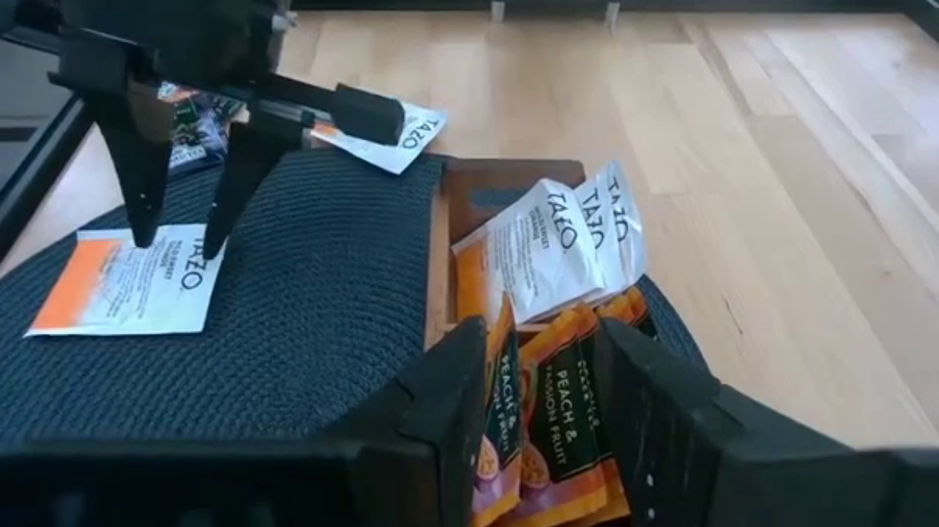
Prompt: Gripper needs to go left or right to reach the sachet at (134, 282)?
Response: Left

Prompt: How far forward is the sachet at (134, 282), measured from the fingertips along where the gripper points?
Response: Approx. 14.8 centimetres

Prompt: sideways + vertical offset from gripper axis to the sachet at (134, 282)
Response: Left: 20.4 centimetres / down: 4.4 centimetres

